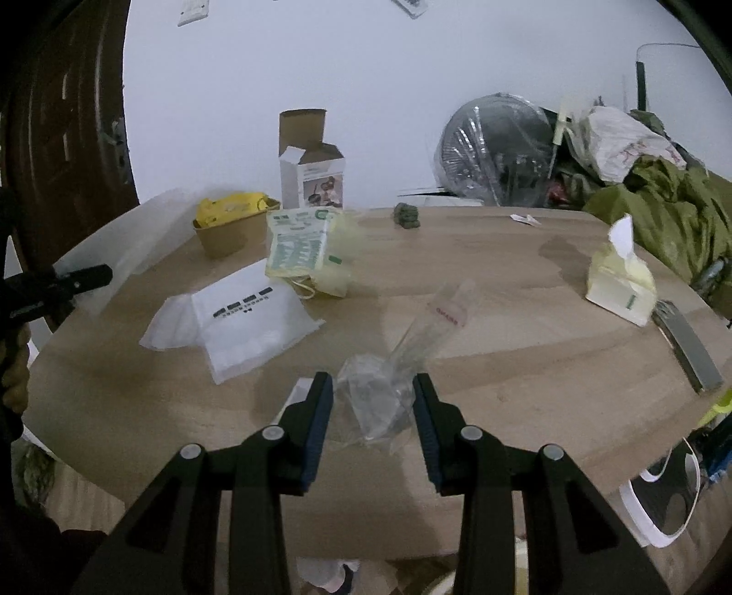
<question>From where this photo was taken, how far away is the green-printed yellow packet at [302, 247]? A rough figure will do. Write numbers in words.</question>
<answer>two hundred ninety-six millimetres</answer>
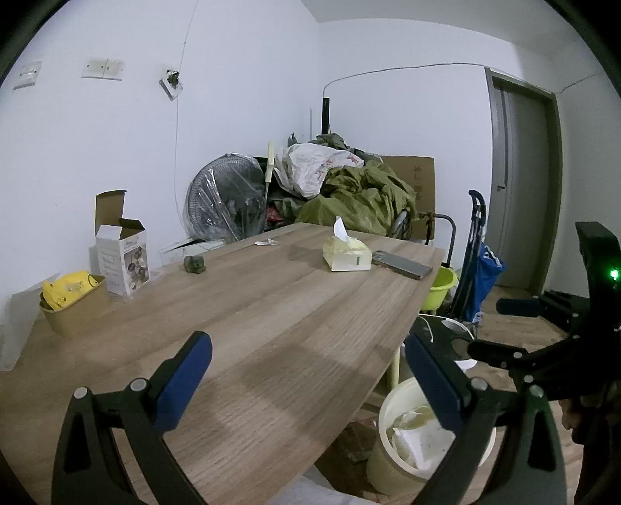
<question>From where this photo was taken, how far away is the small white scrap at [267, 242]? A rough figure will do. Write numbers in words.</question>
<answer>seven hundred fifty-three millimetres</answer>
